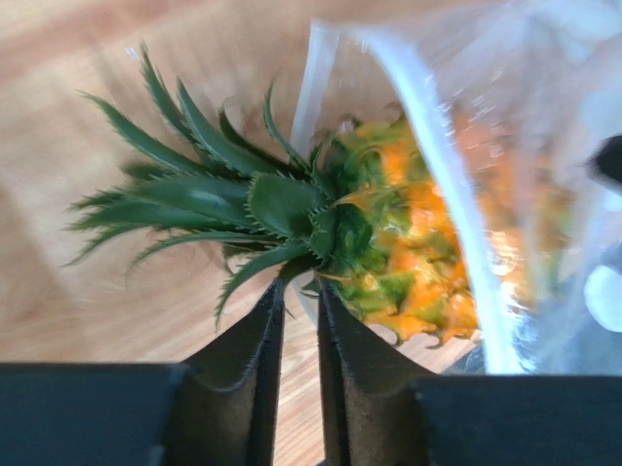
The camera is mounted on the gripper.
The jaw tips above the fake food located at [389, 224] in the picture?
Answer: No.
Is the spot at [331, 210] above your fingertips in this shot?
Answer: Yes.
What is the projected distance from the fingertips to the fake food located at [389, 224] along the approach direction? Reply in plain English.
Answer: Approx. 18 mm.
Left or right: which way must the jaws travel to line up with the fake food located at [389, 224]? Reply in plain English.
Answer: That's right.
